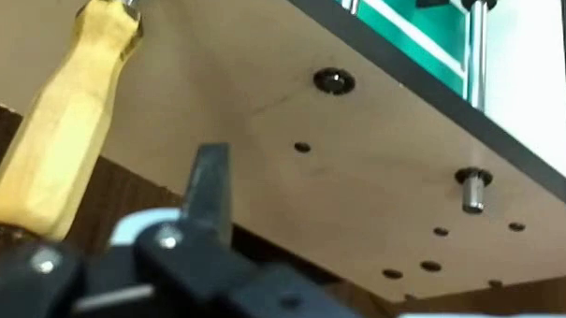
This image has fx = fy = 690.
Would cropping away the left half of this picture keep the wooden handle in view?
No.

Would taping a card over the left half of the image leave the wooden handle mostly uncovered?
No.

